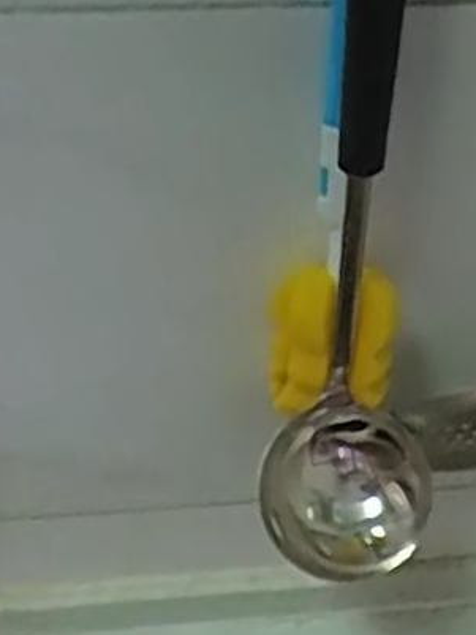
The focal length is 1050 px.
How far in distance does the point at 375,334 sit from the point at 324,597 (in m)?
0.261

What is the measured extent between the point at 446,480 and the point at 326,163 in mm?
254

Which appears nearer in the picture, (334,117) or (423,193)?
(334,117)

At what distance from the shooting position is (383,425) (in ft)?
1.660

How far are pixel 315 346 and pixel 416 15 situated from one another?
0.511 ft

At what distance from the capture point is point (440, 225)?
50.4 cm

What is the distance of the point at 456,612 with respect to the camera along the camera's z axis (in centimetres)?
67.9

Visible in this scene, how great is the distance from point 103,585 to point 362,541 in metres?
0.218

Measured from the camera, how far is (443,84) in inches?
17.22

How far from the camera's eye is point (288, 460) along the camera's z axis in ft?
1.674

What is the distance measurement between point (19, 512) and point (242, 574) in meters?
0.150

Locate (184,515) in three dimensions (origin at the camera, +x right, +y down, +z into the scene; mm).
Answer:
(-32, 119, 622)

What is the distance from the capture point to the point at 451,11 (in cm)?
41.5

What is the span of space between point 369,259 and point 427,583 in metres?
0.291

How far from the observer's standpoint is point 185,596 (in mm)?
654

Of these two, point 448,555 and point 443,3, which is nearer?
point 443,3

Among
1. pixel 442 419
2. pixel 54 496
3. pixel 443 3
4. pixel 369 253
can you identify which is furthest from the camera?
pixel 54 496

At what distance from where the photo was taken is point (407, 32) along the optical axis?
0.400 metres

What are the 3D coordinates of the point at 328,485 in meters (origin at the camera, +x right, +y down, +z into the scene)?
(0.044, 0.083, 0.510)

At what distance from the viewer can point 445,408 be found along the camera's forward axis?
510mm

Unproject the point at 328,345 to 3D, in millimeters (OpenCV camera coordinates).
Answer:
(42, 13, 485)

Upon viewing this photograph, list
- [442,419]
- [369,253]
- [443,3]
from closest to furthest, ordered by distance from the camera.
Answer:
[443,3]
[369,253]
[442,419]

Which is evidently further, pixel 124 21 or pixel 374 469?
pixel 374 469
